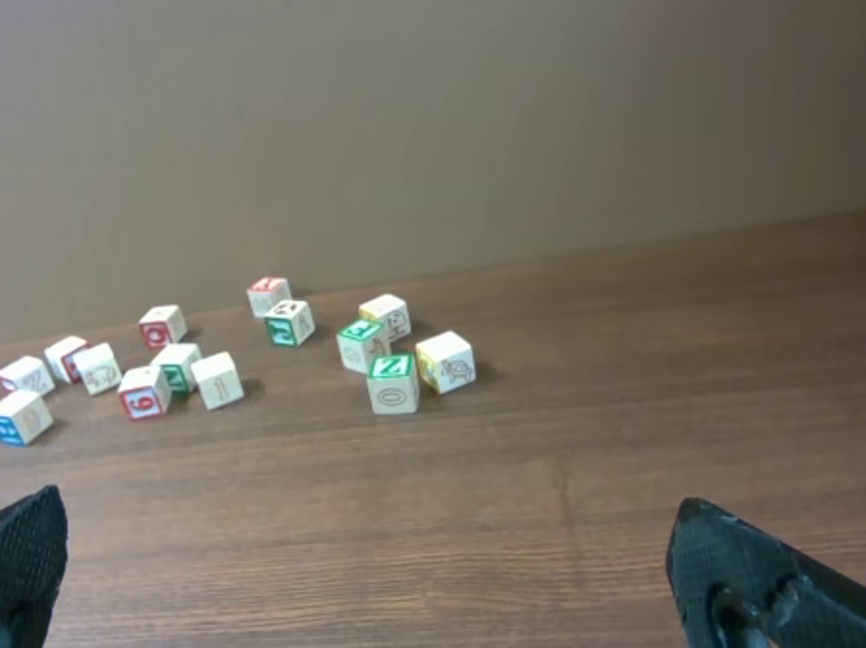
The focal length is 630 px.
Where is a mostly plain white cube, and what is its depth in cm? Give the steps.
Location: (216, 377)
Opposite edges: (210, 356), (226, 404)
Size in pixels = √((226 − 210)² + (404 − 356)²) = 51 px
Physical size ≈ 3.9 cm
Depth = focal length × physical size / size in pixels = 630 × 3.9 / 51 = 48.2 cm
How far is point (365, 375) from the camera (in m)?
0.49
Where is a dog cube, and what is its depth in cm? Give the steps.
Location: (20, 419)
Opposite edges: (8, 396), (32, 438)
Size in pixels = √((32 − 8)² + (438 − 396)²) = 48 px
Physical size ≈ 3.8 cm
Depth = focal length × physical size / size in pixels = 630 × 3.8 / 48 = 49.9 cm
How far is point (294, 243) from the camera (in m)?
0.63
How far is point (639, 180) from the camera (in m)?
0.58
